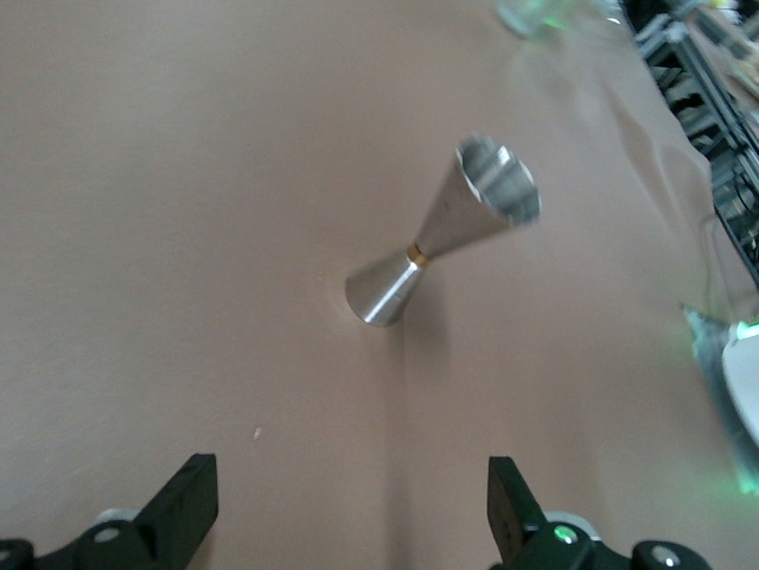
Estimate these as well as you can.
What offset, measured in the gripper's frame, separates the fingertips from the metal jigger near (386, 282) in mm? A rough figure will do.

right: 11, up: 58 and forward: 98

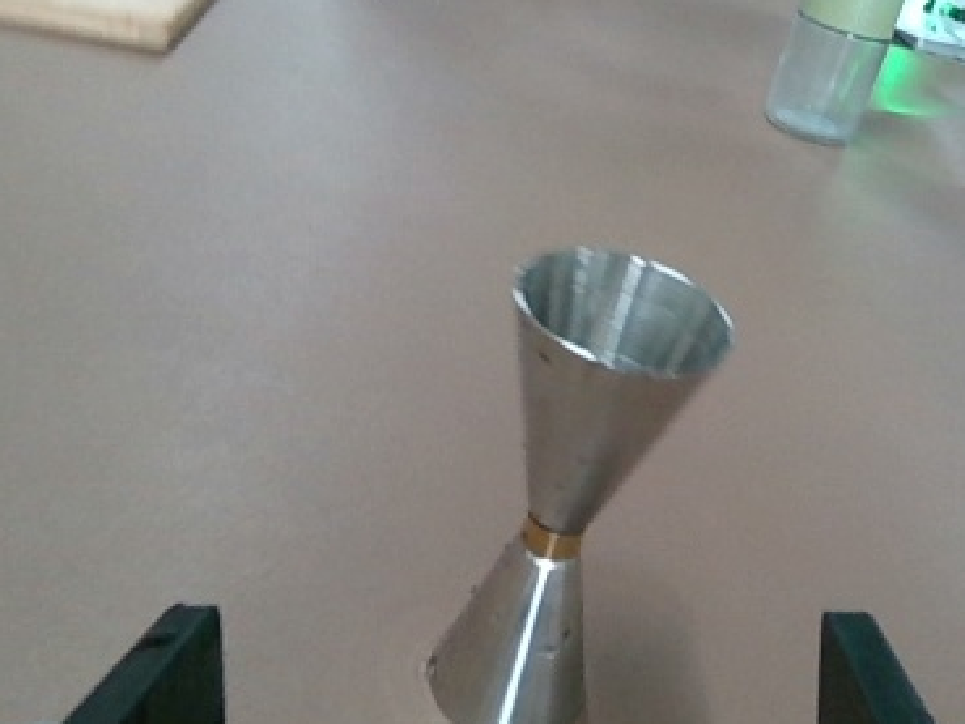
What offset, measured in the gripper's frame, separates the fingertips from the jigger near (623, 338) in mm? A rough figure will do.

right: 18, up: 36 and forward: 66

